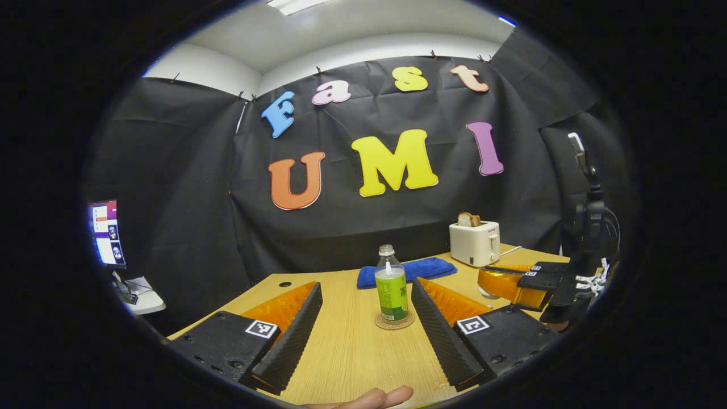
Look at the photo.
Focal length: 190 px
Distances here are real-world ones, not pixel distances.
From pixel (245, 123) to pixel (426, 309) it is 1.263 m.
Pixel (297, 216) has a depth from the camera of 0.741 m.
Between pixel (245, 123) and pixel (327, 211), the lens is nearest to pixel (327, 211).
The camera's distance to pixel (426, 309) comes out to 0.103 m.
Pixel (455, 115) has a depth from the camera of 0.678 m.
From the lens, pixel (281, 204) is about 0.753 m away.
